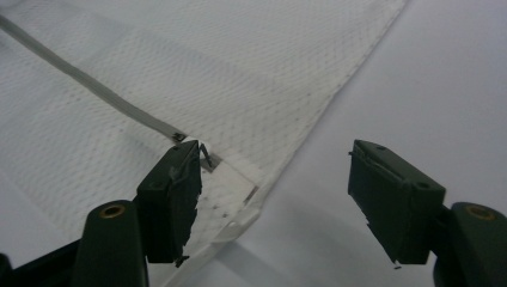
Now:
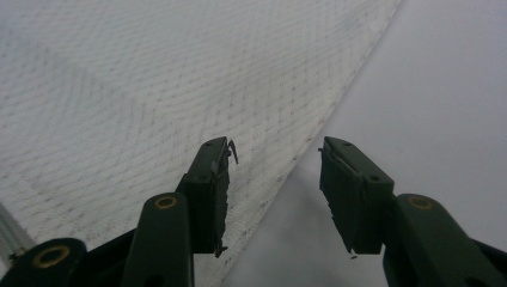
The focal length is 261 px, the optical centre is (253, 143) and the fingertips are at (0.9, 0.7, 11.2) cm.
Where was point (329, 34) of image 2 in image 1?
[358, 16]
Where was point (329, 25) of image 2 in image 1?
[359, 12]
